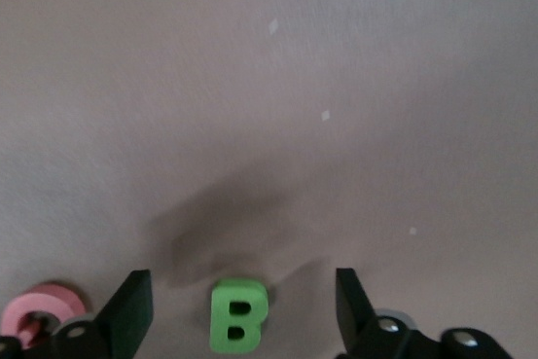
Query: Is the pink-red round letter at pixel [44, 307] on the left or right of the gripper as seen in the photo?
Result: left
